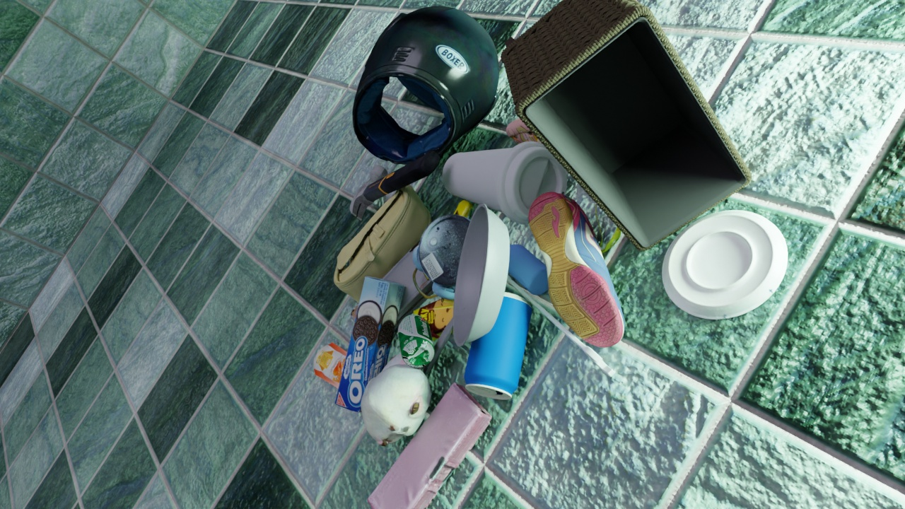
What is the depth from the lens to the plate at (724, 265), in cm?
83.6
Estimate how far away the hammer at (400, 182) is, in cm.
124.0
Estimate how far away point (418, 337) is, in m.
1.008
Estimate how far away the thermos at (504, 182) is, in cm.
109.9
